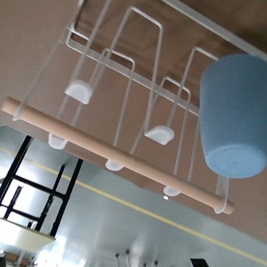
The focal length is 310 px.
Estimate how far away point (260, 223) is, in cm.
74.7
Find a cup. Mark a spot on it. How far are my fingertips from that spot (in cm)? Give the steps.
Where the fingertips would meet: pixel (99, 263), depth ≈ 16.4 cm
Cup: pixel (239, 115), depth ≈ 26.6 cm
Ahead = object depth − fingertip depth = 26.6 − 16.4 = 10.2 cm
Right of the fingertips ≈ 11.4 cm
Down from the fingertips ≈ -8.9 cm
Straight-line distance = √(ahead² + right² + down²) = √(10.2² + 11.4² + (-8.9)²) = 17.7 cm
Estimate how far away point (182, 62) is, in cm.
39.4
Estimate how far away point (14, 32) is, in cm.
43.1
